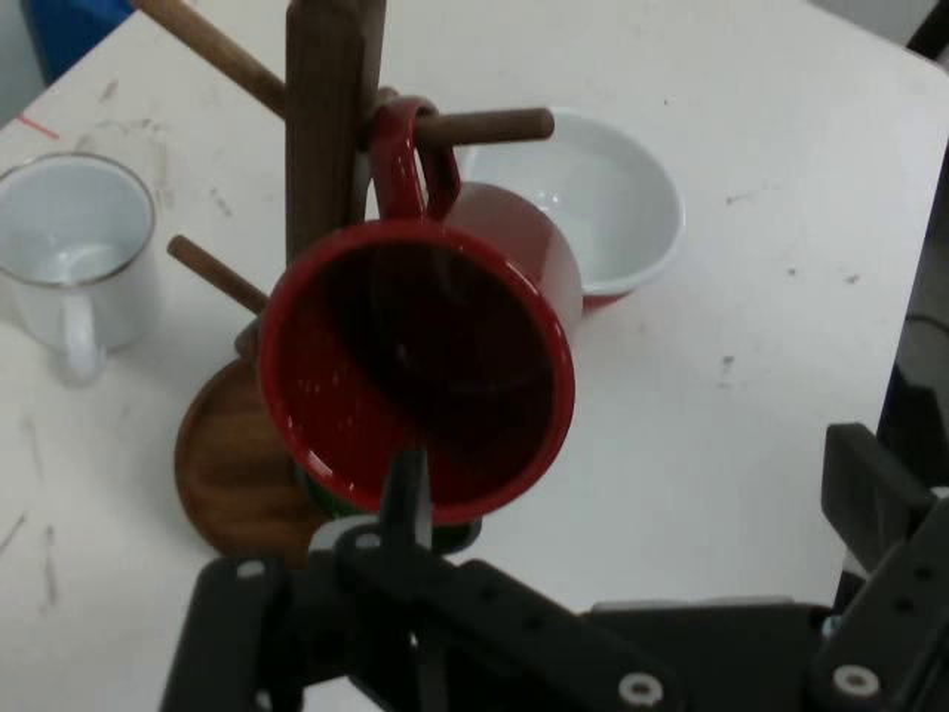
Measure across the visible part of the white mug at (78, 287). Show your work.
Physical span ≈ 12.3 cm
Edges: (74, 152), (81, 382)
Span in pixels = √((81 − 74)² + (382 − 152)²) = 230 px
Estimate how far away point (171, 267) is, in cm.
54.9
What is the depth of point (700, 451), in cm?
56.8
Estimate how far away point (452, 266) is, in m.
0.34
